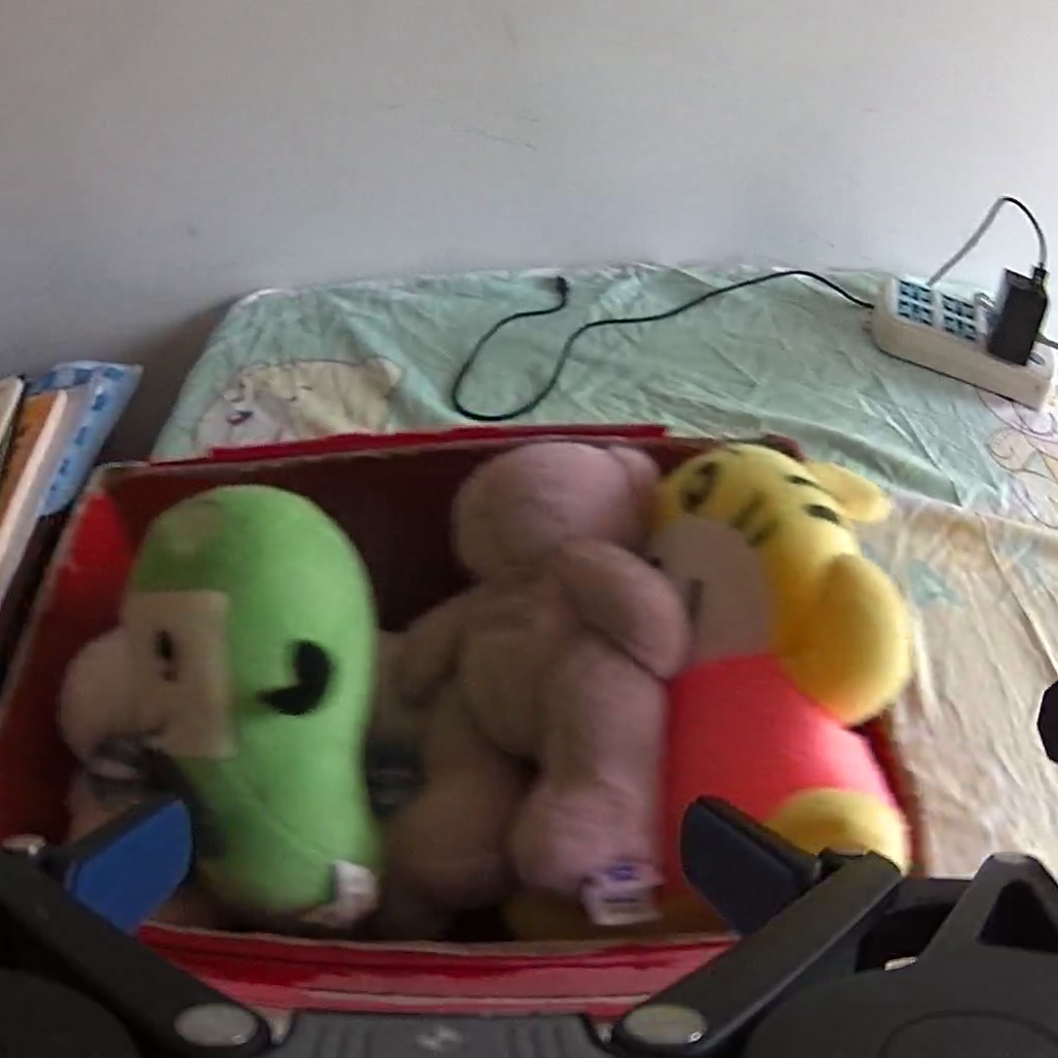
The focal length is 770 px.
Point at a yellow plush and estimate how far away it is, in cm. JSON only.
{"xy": [799, 649], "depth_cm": 20.3}
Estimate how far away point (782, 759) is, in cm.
19.2
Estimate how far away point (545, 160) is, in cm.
54.9
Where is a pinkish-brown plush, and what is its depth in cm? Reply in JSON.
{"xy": [542, 668], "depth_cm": 21.9}
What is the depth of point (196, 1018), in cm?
6.1
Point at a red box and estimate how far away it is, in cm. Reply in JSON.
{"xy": [388, 487], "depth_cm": 30.5}
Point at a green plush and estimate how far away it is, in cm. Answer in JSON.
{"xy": [246, 603], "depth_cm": 19.6}
